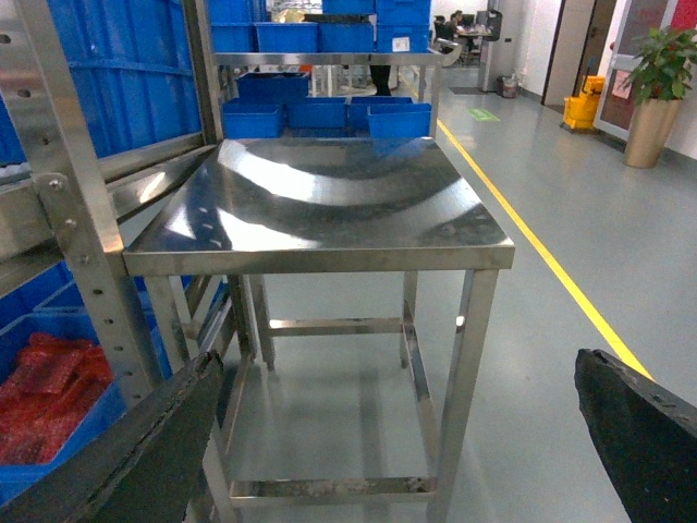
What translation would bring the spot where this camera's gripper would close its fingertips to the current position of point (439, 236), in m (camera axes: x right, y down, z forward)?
(0.113, -0.074, 0.540)

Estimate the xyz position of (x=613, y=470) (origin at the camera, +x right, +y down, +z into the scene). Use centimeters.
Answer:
(5.3, 4.1, 8.9)

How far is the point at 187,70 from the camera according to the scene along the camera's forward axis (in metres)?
1.06

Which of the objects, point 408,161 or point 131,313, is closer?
point 131,313

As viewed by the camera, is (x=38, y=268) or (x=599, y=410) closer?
(x=599, y=410)

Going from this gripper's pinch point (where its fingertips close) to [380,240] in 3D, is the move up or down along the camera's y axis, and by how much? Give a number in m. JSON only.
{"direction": "up", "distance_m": 0.068}

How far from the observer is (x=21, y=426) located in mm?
807

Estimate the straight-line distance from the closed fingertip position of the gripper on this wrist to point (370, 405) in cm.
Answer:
134.8

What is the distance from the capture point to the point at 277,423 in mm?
1325

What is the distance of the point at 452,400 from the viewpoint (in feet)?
2.56

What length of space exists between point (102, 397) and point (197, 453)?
31.43 inches

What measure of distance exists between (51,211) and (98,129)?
0.37 metres

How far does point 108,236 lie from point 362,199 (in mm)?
398

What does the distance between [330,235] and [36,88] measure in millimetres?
377

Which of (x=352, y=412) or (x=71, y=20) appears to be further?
(x=352, y=412)

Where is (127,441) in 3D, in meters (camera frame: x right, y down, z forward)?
(-0.036, 0.027, 0.069)

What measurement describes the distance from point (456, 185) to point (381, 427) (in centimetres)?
80.3

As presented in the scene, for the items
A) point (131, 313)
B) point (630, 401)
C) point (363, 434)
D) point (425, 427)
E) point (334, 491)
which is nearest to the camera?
point (630, 401)

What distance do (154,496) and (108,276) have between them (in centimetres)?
57.2

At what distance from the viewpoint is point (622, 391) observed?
3.37 inches

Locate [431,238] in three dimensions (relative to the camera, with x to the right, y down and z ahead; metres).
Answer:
(0.110, -0.049, 0.638)

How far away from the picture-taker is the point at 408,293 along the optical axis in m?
1.37

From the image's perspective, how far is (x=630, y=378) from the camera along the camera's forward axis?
0.09 meters

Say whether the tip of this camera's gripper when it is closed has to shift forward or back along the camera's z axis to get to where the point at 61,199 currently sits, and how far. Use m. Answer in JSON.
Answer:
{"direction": "forward", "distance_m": 0.404}

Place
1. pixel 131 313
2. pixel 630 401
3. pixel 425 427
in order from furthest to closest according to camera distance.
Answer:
pixel 425 427, pixel 131 313, pixel 630 401

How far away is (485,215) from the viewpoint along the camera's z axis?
27.67 inches

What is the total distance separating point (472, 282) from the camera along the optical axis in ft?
2.12
